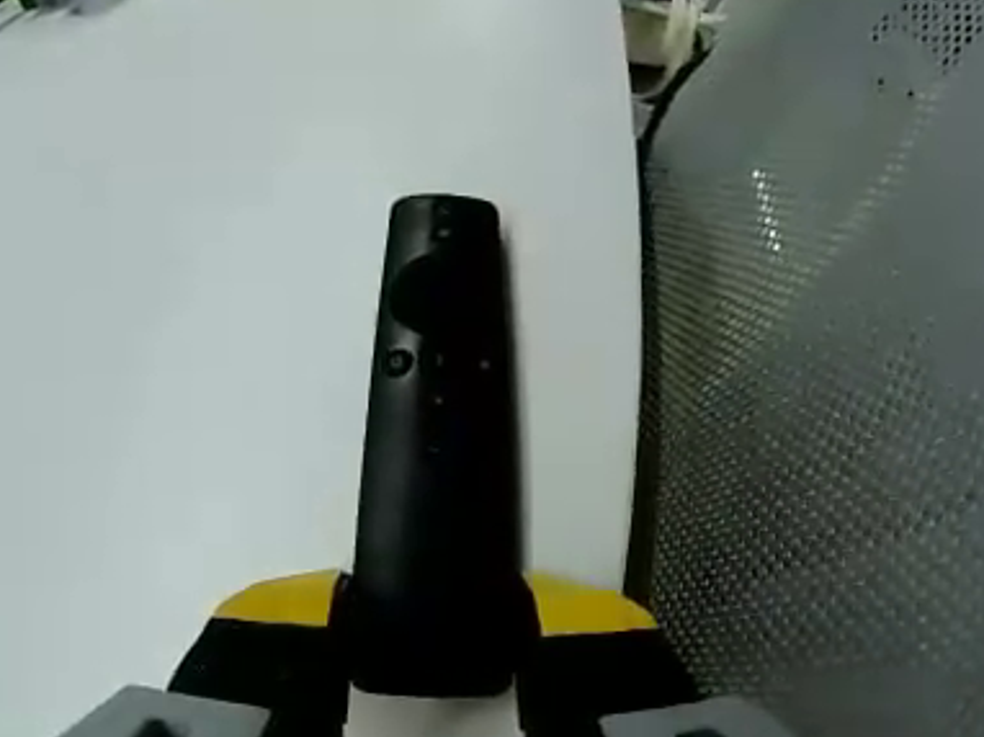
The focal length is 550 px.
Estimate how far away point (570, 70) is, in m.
0.261
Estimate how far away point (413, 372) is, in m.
0.130
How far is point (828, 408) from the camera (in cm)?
10.0
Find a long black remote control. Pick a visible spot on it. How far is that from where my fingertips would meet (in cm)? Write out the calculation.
Where the fingertips would meet: at (426, 511), depth ≈ 12.4 cm
Long black remote control: at (436, 601), depth ≈ 9.8 cm
Ahead = object depth − fingertip depth = 9.8 − 12.4 = -2.6 cm
Right of the fingertips ≈ 0.3 cm
Down from the fingertips ≈ 1.0 cm
Straight-line distance = √(ahead² + right² + down²) = √((-2.6)² + 0.3² + 1.0²) = 2.8 cm
